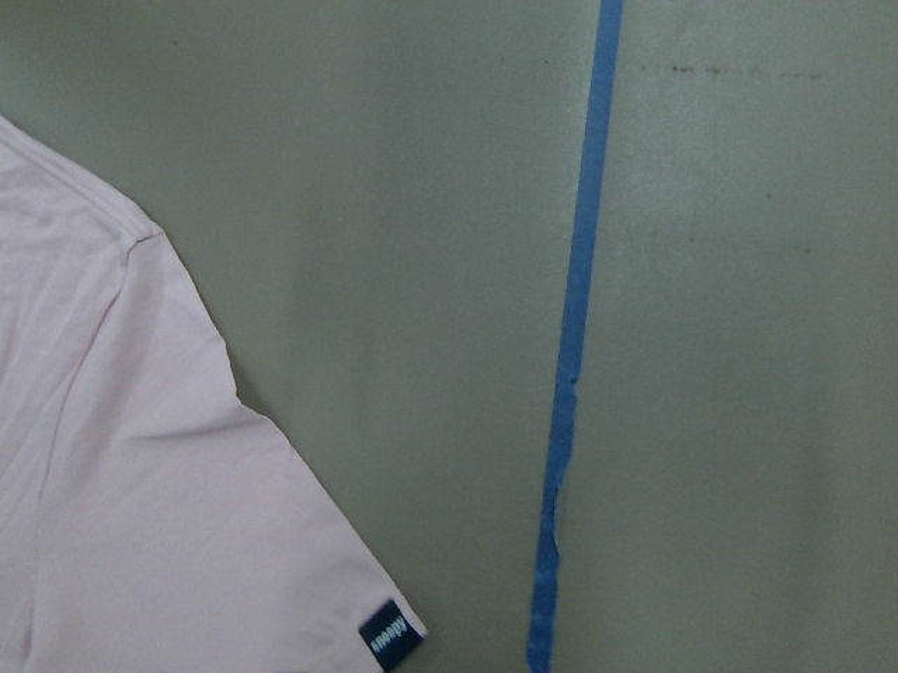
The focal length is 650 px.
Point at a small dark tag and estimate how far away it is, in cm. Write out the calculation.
Location: (387, 634)
Edge pixels: (370, 650), (408, 621)
Size in the image = sqrt((408 - 370)^2 + (650 - 621)^2) = 48 px
Real size ≈ 2.0 cm
Distance from the camera = focal length * real size / size in the image = 650 * 2.0 / 48 = 27.1 cm
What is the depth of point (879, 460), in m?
0.259
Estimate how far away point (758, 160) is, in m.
0.286
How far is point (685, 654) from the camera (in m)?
0.255
